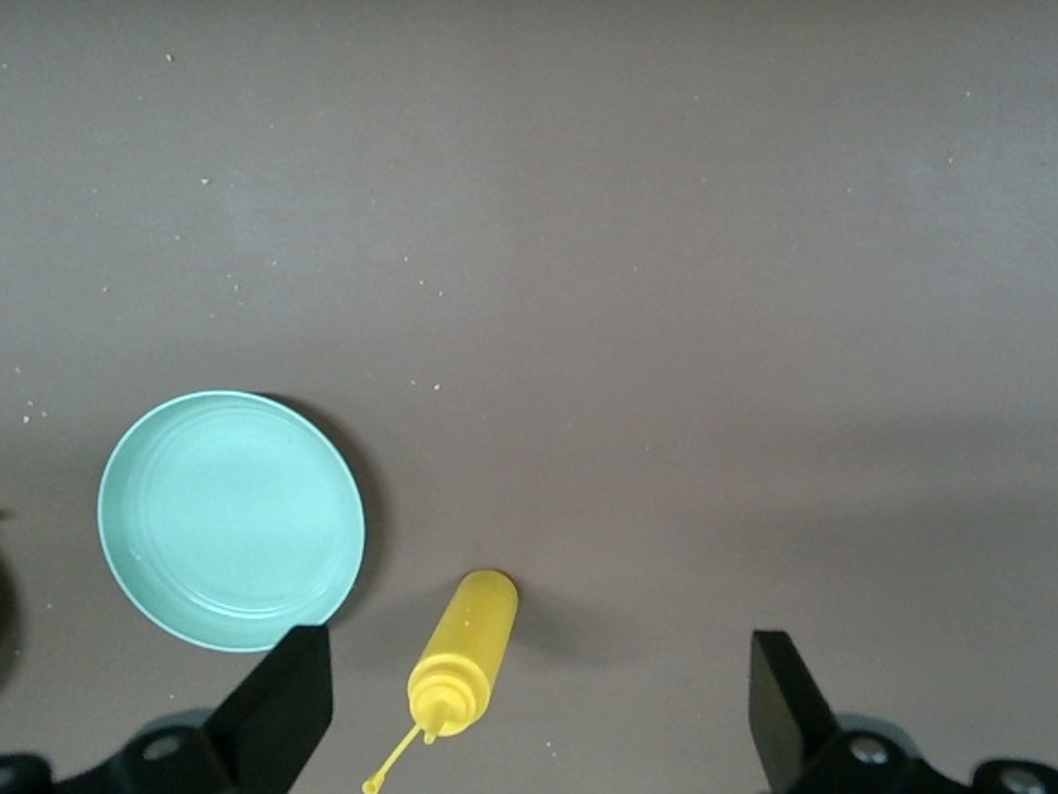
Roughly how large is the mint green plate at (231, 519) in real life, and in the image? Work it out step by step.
Physical size ~ 19.6 cm
Opposite edges: (98, 521), (362, 521)
Size in the image = 362 - 98 = 264 px
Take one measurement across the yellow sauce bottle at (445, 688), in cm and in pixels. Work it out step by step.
Physical size ~ 4.7 cm
Opposite edges: (412, 674), (487, 706)
Size in the image = sqrt((487 - 412)**2 + (706 - 674)**2) = 82 px
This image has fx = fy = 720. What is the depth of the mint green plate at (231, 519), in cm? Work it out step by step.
Distance from the camera = focal length * physical size / size in the image = 720 * 19.6 / 264 = 53.5 cm
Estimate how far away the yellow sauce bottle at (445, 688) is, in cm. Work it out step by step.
Distance from the camera = focal length * physical size / size in the image = 720 * 4.7 / 82 = 41.3 cm
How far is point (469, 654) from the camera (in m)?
0.42
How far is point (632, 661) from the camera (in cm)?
55.0
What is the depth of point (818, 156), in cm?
49.7
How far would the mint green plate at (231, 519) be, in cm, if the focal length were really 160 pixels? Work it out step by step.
Distance from the camera = focal length * physical size / size in the image = 160 * 19.6 / 264 = 11.9 cm
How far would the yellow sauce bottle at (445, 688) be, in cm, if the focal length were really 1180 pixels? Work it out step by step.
Distance from the camera = focal length * physical size / size in the image = 1180 * 4.7 / 82 = 67.6 cm
